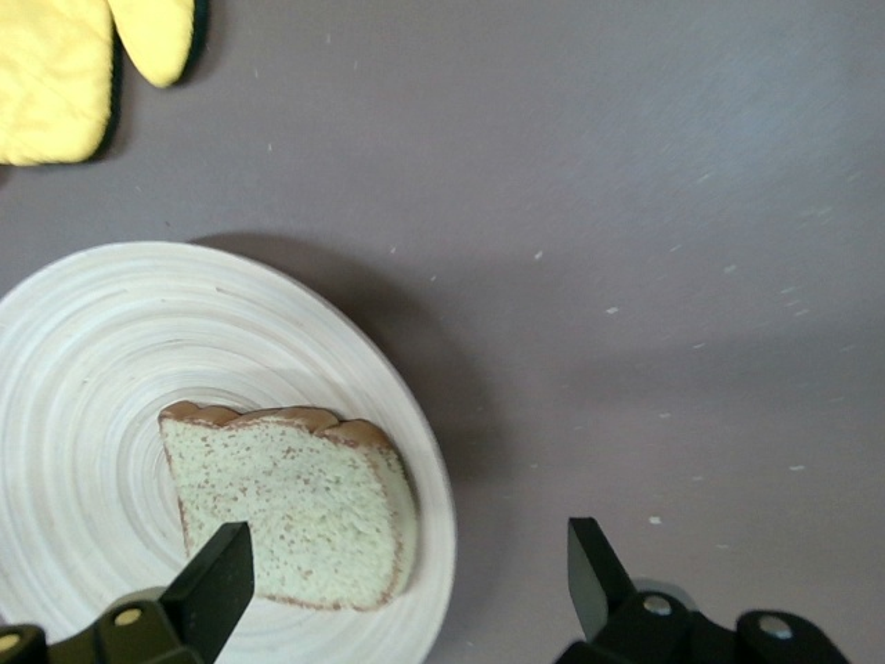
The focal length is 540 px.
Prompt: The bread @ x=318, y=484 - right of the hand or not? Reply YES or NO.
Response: NO.

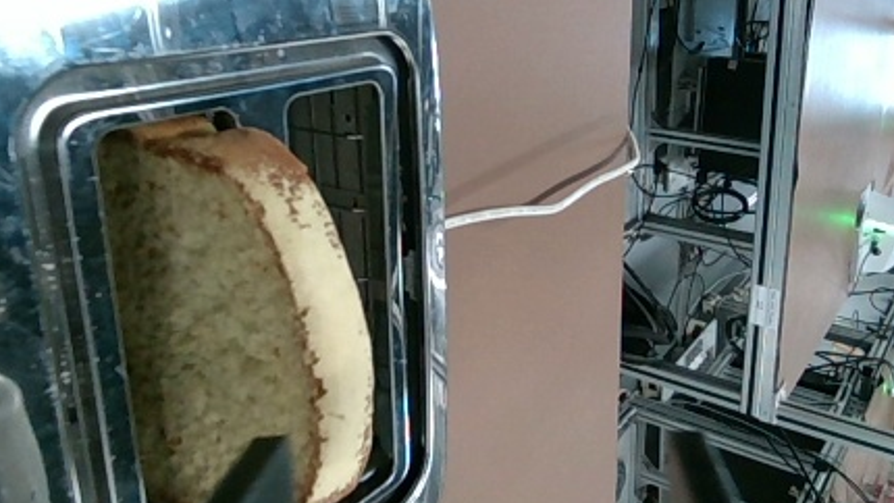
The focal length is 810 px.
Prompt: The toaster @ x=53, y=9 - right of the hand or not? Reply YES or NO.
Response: NO.

